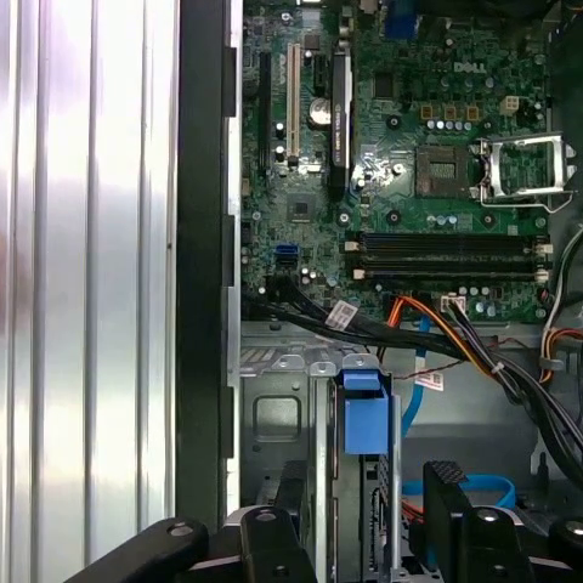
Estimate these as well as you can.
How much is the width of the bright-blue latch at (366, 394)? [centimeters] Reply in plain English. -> I'd say 2.1 cm.
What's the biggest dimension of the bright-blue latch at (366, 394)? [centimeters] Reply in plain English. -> My estimate is 4.0 cm.
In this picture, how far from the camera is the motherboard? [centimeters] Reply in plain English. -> About 37.5 cm from the camera.
